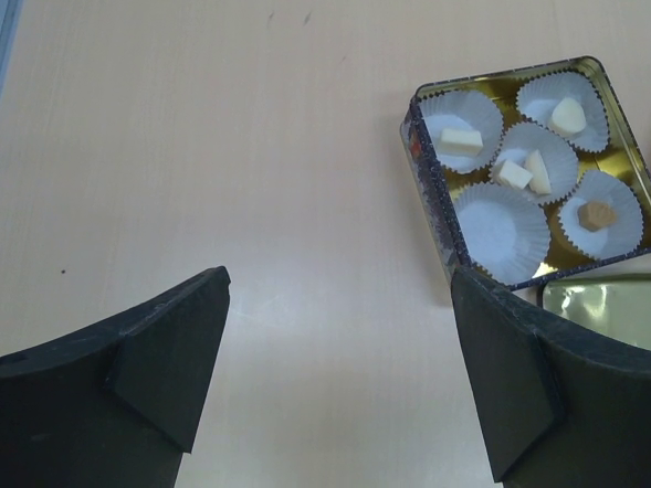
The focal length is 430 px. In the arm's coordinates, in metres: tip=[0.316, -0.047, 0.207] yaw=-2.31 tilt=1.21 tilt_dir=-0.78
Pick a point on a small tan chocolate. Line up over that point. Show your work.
Small tan chocolate: pixel (595, 214)
Going straight down, the gripper lands at: (325, 328)
Error right in the picture ~ 0.223 m
Error up in the picture ~ 0.091 m
Picture right, in the arm's axes = (cos(yaw), sin(yaw)) = (cos(-2.31), sin(-2.31)) = (-0.674, -0.739)
Picture up, in the arm's axes = (-sin(yaw), cos(yaw)) = (0.739, -0.674)
Move = error right * picture right + error up * picture up = 0.223 * (-0.674, -0.739) + 0.091 * (0.739, -0.674) = (-0.083, -0.226) m
New position = tip + move = (0.316, -0.047) + (-0.083, -0.226) = (0.233, -0.273) m
Length of the move = sqrt((-0.083)**2 + (-0.226)**2) = 0.241 m
Lined up before the move (within 0.02 m)? 0.241 >= 0.02, so no
